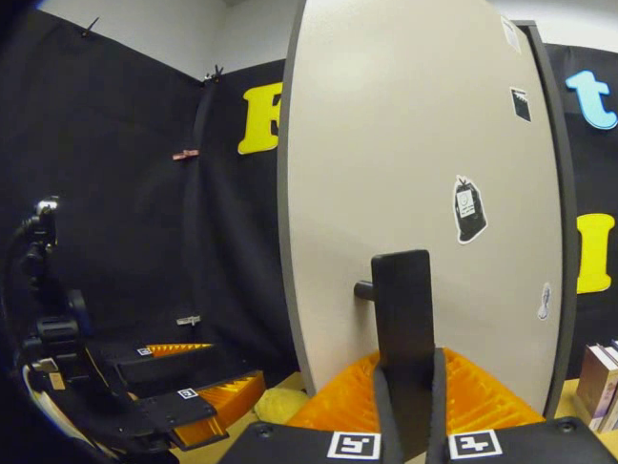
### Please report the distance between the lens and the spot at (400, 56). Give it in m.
0.172 m

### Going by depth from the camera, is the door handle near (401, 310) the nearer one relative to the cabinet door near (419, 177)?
Yep

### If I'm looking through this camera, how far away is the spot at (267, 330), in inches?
40.7 in

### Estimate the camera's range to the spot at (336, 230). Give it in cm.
15.1 cm

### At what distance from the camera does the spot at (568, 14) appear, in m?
0.629 m

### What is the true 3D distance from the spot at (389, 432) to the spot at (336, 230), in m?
0.105 m

